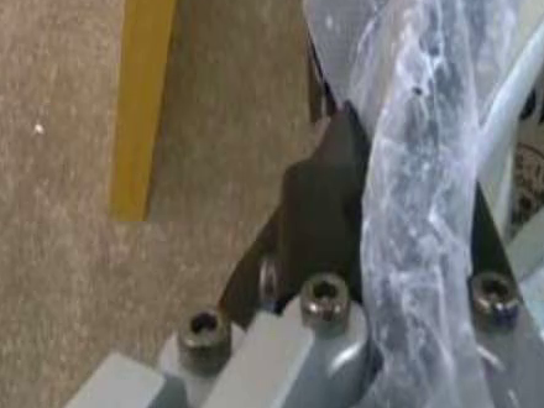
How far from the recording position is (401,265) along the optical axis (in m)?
0.104

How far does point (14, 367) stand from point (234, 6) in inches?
11.08

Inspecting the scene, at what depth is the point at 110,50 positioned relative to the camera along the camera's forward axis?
1.591 feet

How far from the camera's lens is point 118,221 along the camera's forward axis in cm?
42.6

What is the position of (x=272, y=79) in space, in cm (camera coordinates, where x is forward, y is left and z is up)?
(50.4, -0.1, 7.9)

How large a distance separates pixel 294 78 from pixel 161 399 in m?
0.437

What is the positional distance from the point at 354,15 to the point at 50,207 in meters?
0.316

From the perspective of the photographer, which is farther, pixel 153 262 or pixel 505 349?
pixel 153 262

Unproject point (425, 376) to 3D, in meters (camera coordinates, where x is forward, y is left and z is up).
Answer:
(0.098, -0.025, -0.021)

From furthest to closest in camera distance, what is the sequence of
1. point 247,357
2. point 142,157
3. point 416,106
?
1. point 142,157
2. point 416,106
3. point 247,357

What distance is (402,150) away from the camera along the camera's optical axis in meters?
0.110

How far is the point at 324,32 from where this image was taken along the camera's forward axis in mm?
168

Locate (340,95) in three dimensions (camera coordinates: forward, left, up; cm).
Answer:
(15.7, -1.8, 2.2)

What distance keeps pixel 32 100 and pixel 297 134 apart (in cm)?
20.0

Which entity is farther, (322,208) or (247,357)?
(322,208)

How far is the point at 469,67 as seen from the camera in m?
0.110

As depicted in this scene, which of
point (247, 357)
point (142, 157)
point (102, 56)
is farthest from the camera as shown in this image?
point (102, 56)

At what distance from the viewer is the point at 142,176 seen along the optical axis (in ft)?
1.329

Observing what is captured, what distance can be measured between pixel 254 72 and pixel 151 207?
0.128 metres

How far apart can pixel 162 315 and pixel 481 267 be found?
32.4 cm

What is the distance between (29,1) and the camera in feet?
1.590

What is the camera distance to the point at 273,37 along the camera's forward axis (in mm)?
523

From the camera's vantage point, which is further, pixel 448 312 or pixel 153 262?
pixel 153 262
